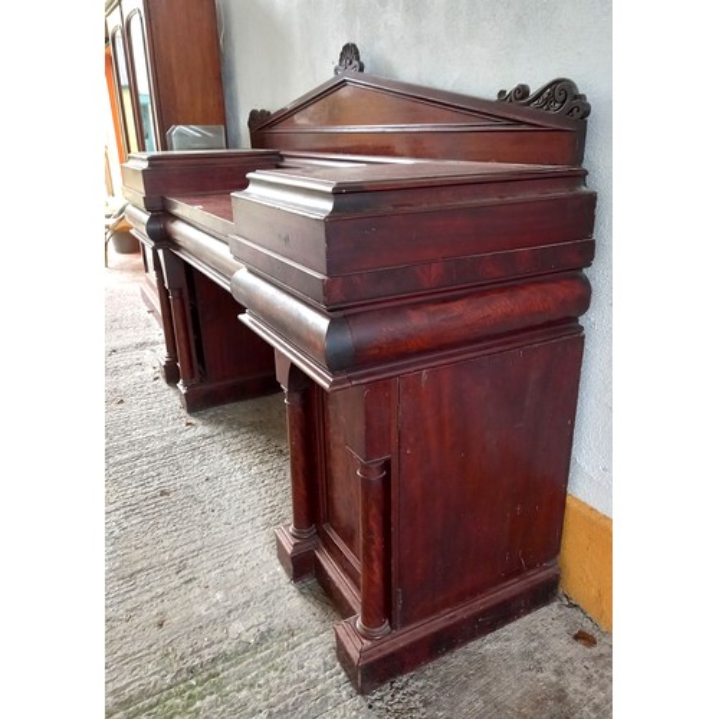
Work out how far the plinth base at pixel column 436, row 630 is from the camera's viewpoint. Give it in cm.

205 cm

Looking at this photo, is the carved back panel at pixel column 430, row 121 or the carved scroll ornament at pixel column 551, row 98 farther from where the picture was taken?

The carved back panel

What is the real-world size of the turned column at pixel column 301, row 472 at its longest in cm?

55 cm

